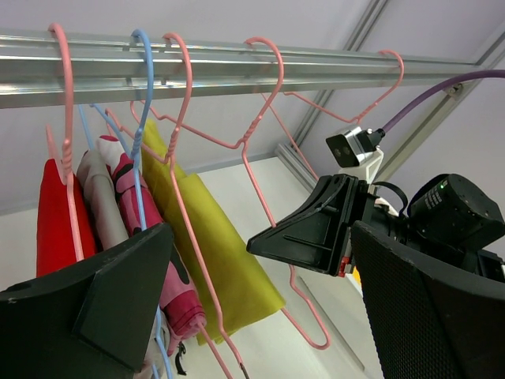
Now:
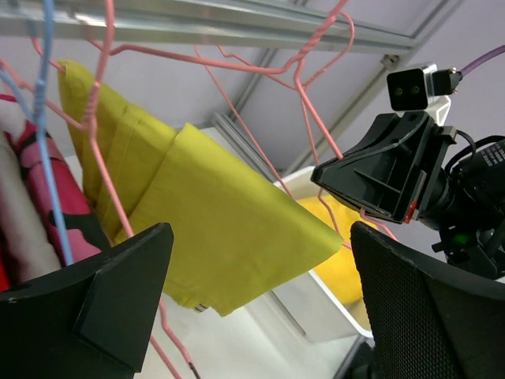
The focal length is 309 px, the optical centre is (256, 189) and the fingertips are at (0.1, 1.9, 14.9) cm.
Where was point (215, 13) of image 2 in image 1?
[271, 68]
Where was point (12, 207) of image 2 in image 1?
[108, 222]
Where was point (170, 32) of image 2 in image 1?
[234, 86]
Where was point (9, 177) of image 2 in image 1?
[107, 198]
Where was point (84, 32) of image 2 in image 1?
[172, 93]
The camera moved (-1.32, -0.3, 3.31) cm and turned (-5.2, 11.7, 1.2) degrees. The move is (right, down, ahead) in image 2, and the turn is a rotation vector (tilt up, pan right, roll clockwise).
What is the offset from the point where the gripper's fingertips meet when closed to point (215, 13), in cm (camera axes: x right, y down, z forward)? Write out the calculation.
Match in image 1: (271, 68)
Lens distortion: small
Corrected for the turn = (271, 68) rotated by (5.2, -11.7, -1.2) degrees = (204, 33)
Shift in y = 33 - 13 = 20 px
Pixels from centre = 33 - 189 = -156 px
Depth = (focal length * move down - pixels from centre * move ahead) / shift = (309 * (-0.3) - (-156) * 3.31) / 20 = (-92.7 - (-516.36)) / 20 = 423.66 / 20 = 21.2 cm
Right of the camera ~ -2.8 cm
Down from the camera ~ -12.3 cm
From the fingertips = (right, down, depth) - fingertips = (-2.8, -12.3, 21.2) - (0.1, 1.9, 14.9) = (-2.9, -14.2, 6.3) cm
Between the fingers? no
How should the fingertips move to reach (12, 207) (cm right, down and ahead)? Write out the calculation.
Match in image 1: (108, 222)
Lens distortion: small, but there's too little parallax to triangulate reliably
Depth by eye ~ 26.2 cm
Right of the camera ~ -21.0 cm
Down from the camera ~ 1.5 cm
From the fingertips = (right, down, depth) - fingertips = (-21.0, 1.5, 26.2) - (0.1, 1.9, 14.9) = (-21.1, -0.4, 11.3) cm
Between the fingers? no
